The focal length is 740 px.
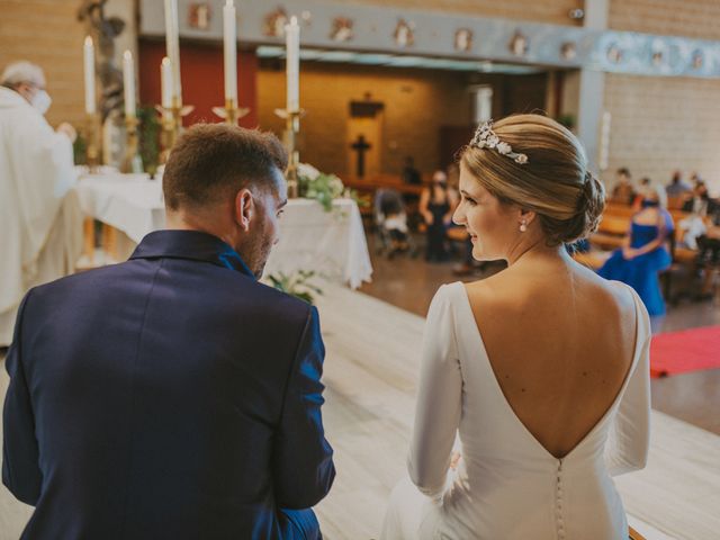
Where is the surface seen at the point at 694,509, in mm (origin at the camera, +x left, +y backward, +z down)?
(-1481, -3256, 1058)

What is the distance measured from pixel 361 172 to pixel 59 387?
18.9m

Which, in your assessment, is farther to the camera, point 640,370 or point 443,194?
point 443,194

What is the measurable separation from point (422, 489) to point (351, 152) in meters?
18.6

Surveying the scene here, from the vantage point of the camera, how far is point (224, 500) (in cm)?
130

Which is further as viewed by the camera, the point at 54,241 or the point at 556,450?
the point at 54,241

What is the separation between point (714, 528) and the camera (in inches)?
121

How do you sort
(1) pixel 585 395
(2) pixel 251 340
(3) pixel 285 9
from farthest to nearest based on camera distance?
(3) pixel 285 9 → (1) pixel 585 395 → (2) pixel 251 340

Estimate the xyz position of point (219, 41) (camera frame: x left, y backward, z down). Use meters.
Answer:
(2.20, -11.55, -3.60)

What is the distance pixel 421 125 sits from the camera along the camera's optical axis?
20281mm

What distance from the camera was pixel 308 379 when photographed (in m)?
1.32

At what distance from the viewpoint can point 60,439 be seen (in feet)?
4.16

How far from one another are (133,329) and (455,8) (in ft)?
44.9

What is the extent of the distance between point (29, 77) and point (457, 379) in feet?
14.8

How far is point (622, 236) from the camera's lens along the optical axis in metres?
10.2

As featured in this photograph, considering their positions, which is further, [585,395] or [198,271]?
[585,395]

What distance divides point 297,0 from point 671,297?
7373 millimetres

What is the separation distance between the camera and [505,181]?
1.61 m

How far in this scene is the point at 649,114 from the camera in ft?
53.0

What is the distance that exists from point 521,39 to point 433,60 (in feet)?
5.83

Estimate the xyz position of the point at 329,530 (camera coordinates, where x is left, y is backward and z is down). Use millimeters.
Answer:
(125, -2977, 1054)

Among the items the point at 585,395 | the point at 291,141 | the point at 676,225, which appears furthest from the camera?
the point at 676,225

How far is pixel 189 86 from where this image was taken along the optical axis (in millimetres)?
11695
